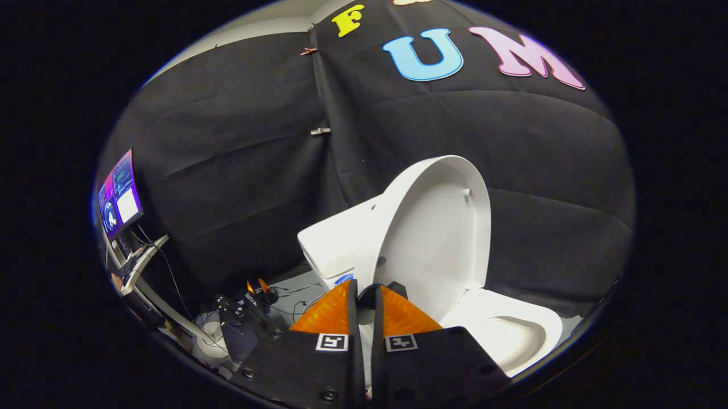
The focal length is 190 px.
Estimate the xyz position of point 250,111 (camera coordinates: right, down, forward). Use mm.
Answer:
(-640, -629, 713)

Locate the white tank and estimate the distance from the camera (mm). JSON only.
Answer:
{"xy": [330, 244], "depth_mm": 237}

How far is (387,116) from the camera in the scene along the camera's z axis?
76.8 cm

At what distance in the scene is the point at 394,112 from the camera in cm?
72.3

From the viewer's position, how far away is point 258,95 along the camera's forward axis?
70.9cm

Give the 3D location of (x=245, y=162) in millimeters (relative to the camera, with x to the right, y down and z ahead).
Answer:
(-629, -293, 772)

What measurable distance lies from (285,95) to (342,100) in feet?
1.170

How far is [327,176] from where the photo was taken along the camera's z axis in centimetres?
112.0

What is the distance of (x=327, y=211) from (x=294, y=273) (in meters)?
0.547

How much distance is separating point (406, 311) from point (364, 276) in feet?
0.159

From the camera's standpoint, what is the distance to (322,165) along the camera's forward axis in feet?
3.542

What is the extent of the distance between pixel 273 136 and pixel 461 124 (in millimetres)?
906

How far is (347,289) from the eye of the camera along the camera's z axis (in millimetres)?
127

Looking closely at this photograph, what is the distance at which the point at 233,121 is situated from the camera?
2.192 ft

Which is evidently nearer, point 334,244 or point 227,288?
point 334,244

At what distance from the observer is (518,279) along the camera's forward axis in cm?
53.5

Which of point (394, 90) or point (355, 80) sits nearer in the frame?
point (394, 90)

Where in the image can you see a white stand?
(170, 309)

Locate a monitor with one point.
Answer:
[119, 193]

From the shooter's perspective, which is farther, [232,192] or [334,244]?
[232,192]

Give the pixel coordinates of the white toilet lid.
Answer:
[438, 233]
